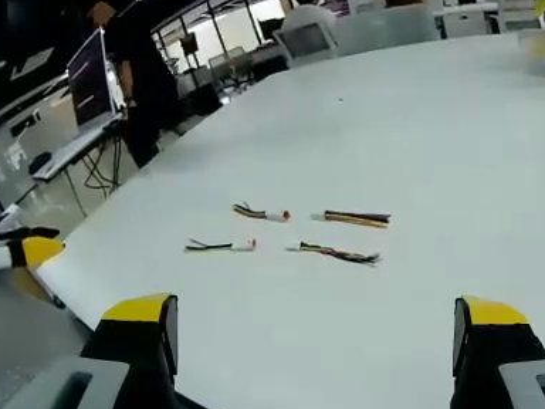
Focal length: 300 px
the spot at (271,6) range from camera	511cm
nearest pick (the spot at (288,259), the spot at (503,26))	the spot at (288,259)
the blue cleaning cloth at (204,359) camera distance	not visible
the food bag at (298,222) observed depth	not in view
